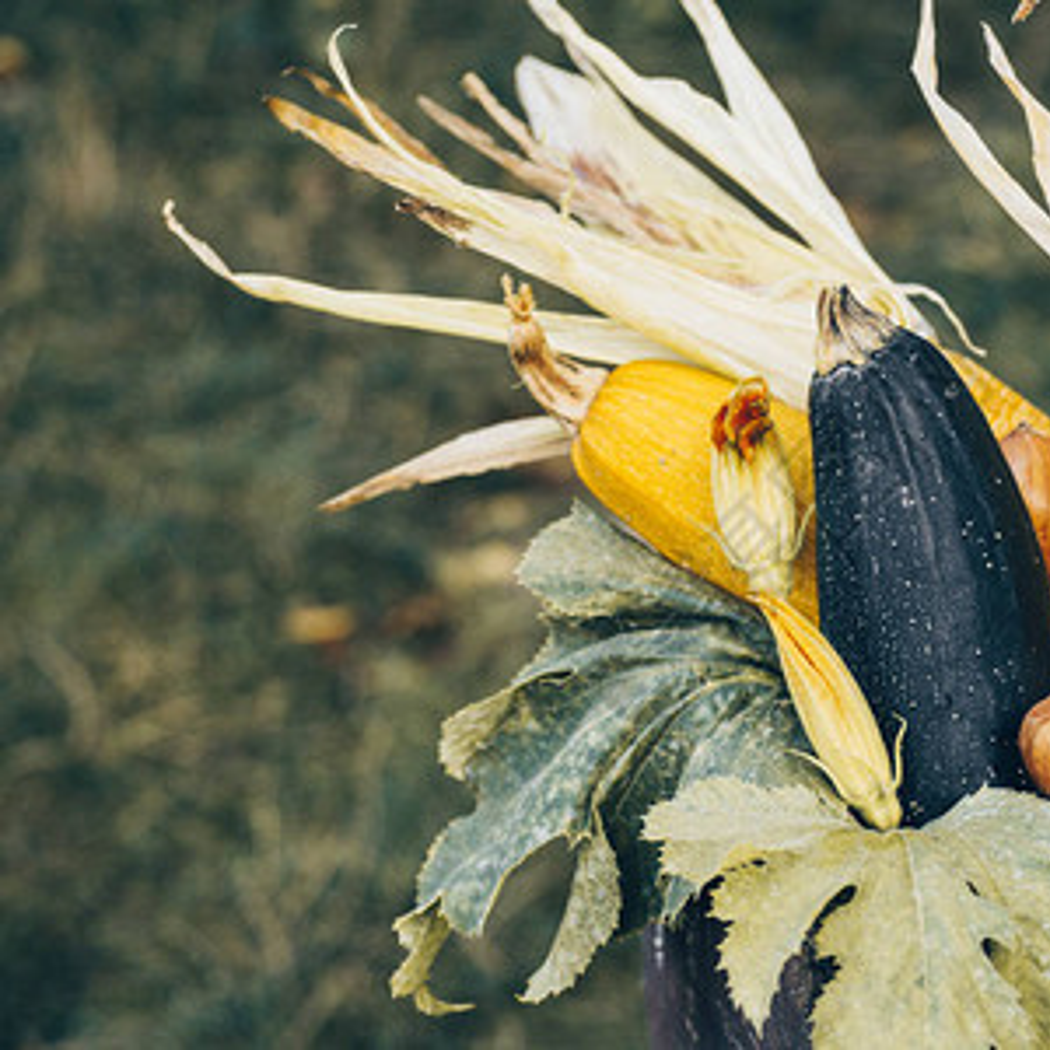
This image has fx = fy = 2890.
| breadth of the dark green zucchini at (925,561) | 0.3 feet. |
